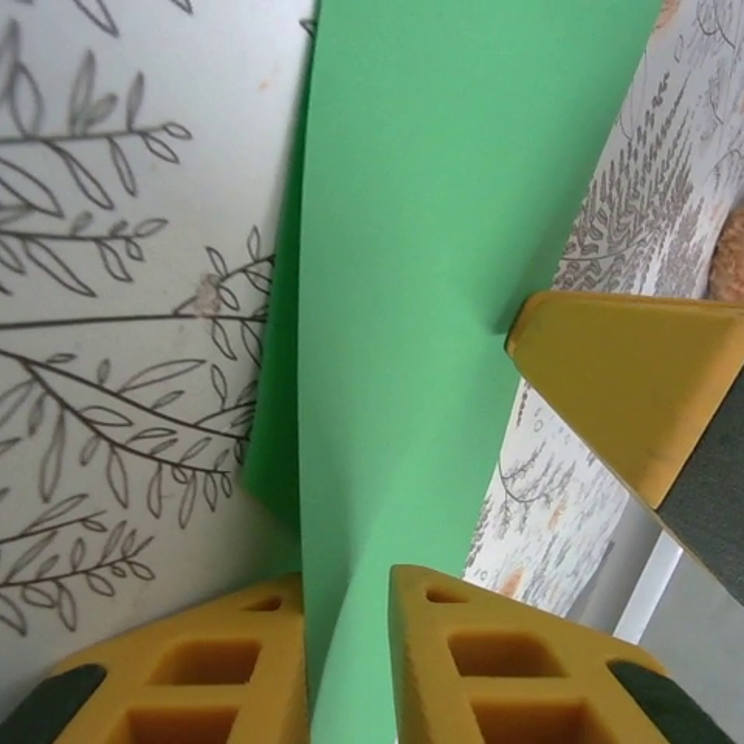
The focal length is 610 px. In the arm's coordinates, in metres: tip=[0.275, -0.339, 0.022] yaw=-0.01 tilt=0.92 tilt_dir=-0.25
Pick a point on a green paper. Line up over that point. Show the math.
Green paper: pixel (461, 120)
Going straight down, the gripper lands at: (336, 587)
Gap right in the picture ≈ 0.035 m
Gap up in the picture ≈ 0.062 m
Picture right, in the arm's axes = (cos(yaw), sin(yaw)) = (cos(-0.01), sin(-0.01)) = (1.000, -0.010)
Picture up, in the arm's axes = (-sin(yaw), cos(yaw)) = (0.010, 1.000)
Move = gap right * picture right + gap up * picture up = 0.035 * (1.000, -0.010) + 0.062 * (0.010, 1.000) = (0.036, 0.062) m
Goal = tip + move = (0.275, -0.339) + (0.036, 0.062) = (0.311, -0.277) m
Distance to move = sqrt(0.036^2 + 0.062^2) = 0.072 m
Already lined up (within 0.02 m)? 0.072 >= 0.02, so no
